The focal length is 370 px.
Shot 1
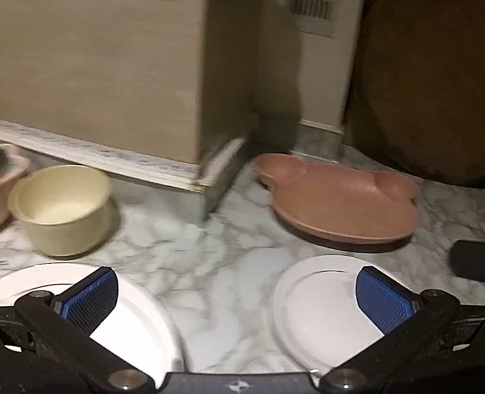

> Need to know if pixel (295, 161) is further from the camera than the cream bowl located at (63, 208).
Yes
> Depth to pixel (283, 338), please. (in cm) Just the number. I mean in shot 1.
31.2
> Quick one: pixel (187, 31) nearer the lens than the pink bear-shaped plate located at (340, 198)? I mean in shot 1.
Yes
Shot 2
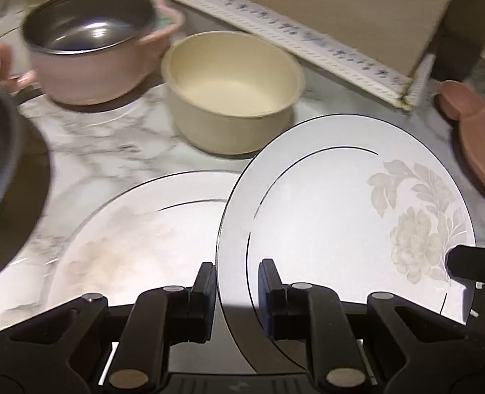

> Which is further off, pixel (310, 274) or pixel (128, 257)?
pixel (128, 257)
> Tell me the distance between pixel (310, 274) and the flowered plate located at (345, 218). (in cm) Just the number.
3.5
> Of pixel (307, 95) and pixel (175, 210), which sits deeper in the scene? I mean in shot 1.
pixel (307, 95)
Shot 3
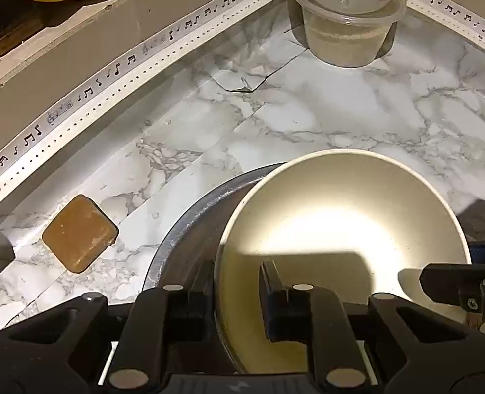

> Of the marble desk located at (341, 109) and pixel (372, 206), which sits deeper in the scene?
marble desk located at (341, 109)
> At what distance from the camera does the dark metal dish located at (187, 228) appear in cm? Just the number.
21.6
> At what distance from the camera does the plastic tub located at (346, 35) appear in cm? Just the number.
31.6
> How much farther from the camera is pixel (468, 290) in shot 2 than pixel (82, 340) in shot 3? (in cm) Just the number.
10.5
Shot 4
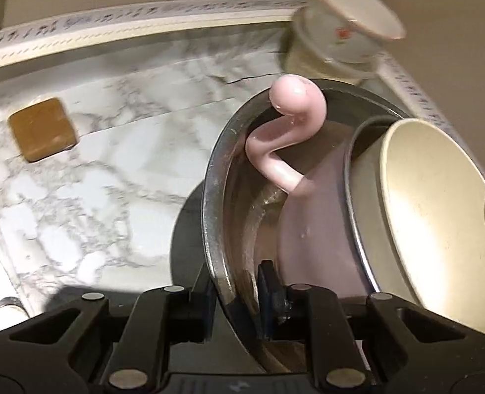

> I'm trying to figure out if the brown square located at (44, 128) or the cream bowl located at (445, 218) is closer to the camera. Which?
cream bowl
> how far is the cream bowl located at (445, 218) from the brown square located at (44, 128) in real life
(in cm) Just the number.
28.9
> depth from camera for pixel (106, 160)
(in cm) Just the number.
28.8
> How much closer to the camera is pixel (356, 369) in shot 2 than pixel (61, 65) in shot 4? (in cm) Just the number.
21.4
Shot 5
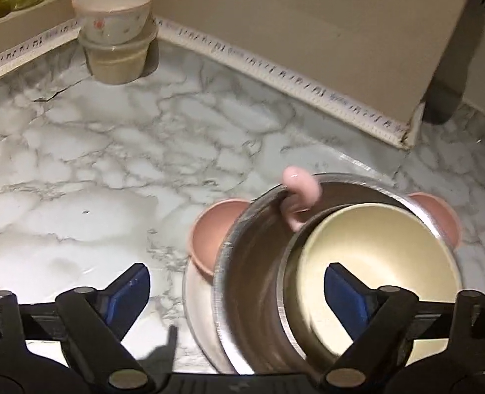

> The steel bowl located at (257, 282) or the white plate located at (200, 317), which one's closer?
steel bowl
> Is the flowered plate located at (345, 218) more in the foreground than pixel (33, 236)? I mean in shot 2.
Yes
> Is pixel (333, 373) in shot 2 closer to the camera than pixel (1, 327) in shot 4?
Yes
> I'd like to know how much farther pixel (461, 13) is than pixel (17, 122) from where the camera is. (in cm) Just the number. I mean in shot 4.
7.0
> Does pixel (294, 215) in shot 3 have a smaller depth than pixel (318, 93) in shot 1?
Yes
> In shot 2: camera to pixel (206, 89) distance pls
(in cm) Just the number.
34.1
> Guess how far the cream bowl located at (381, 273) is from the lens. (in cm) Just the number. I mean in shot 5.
25.1
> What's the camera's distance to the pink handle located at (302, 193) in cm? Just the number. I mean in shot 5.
24.7
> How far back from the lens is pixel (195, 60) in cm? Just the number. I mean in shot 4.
38.4
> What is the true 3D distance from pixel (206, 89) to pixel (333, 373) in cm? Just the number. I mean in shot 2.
31.3
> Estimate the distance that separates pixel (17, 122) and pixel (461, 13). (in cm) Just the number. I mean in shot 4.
46.1
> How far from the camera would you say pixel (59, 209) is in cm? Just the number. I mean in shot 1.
42.0
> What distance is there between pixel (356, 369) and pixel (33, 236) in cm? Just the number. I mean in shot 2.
24.3
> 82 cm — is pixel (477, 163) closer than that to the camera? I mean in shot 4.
Yes
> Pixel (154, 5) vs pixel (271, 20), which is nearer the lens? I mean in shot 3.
pixel (154, 5)
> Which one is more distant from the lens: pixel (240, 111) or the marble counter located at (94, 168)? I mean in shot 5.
pixel (240, 111)
